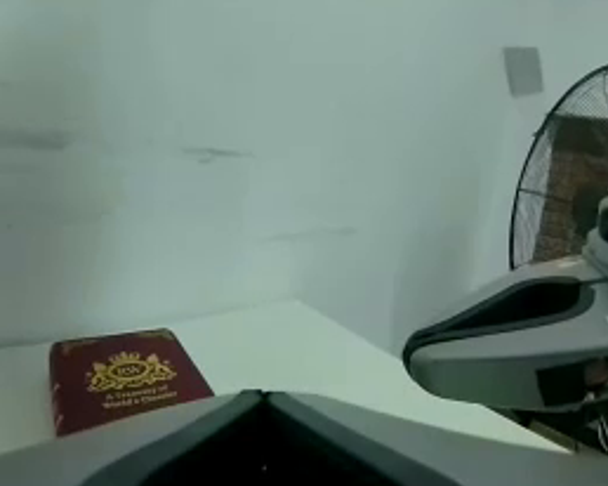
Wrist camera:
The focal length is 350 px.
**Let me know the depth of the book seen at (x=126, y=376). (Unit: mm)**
That's 336 mm.

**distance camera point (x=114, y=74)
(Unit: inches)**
Estimated at 15 in.

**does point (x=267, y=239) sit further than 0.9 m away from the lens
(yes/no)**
No.

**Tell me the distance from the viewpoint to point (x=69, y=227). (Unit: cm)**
Its depth is about 40 cm.

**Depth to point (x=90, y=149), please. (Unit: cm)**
Point (x=90, y=149) sits about 40 cm away.

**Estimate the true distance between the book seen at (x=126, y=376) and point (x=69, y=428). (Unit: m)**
~0.09 m

